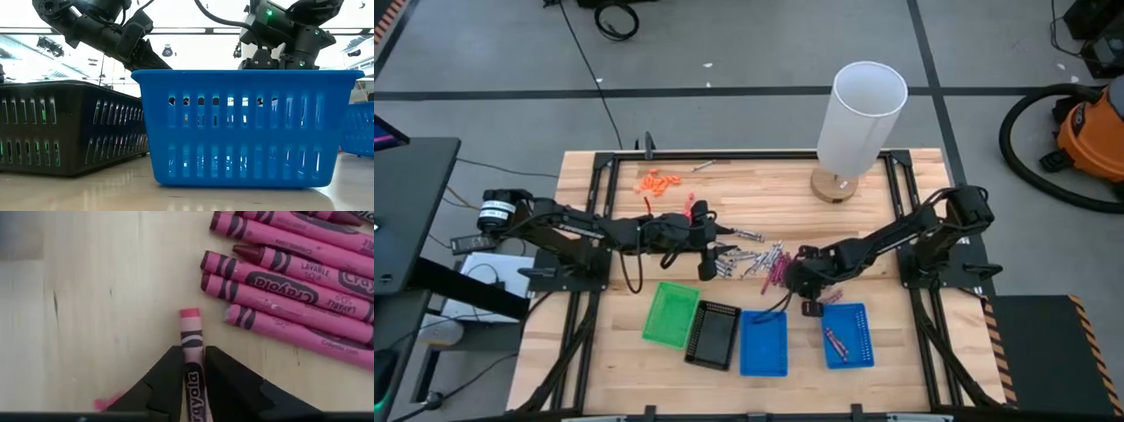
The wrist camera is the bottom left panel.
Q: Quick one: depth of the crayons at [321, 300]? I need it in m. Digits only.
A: 0.096
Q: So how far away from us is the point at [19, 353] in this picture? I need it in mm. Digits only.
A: 98
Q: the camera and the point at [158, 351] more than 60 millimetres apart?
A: Yes
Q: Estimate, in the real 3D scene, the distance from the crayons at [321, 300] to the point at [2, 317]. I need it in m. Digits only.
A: 0.117
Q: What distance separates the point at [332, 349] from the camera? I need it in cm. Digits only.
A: 9.6
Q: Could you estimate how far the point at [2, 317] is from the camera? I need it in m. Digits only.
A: 0.097
